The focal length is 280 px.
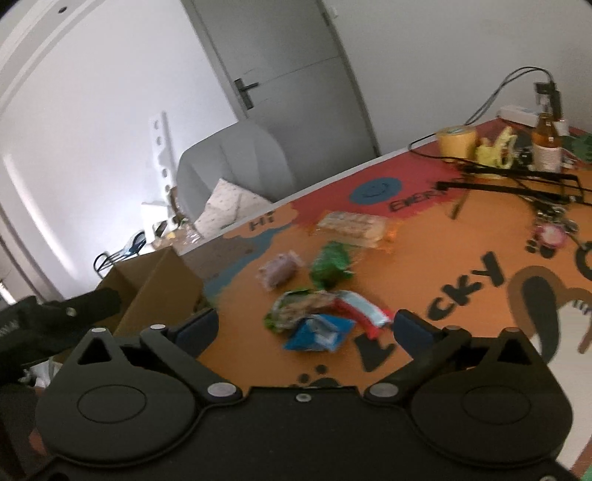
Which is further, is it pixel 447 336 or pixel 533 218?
pixel 533 218

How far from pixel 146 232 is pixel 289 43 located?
1643 mm

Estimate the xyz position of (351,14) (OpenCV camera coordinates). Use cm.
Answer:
(27.7, -133.4, 117.1)

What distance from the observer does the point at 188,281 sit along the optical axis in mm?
346

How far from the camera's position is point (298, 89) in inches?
67.26

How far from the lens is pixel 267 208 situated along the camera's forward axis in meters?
0.584

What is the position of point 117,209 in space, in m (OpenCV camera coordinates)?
(-1.499, -0.276, 1.850)

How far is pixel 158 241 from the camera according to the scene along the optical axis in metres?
1.741

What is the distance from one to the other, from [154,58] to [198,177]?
1.226 metres

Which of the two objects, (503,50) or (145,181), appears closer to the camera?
(503,50)

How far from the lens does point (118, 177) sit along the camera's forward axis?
1.737m

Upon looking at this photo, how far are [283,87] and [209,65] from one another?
552 millimetres

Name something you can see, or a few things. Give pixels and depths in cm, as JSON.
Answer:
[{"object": "blue packet", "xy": [320, 333], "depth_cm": 23.5}]

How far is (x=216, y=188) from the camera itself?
1.069m

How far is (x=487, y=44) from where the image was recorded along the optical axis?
0.524 metres

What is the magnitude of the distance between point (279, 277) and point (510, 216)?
30.7 cm

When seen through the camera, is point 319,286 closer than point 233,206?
Yes

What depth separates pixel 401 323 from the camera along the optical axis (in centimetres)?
10.9
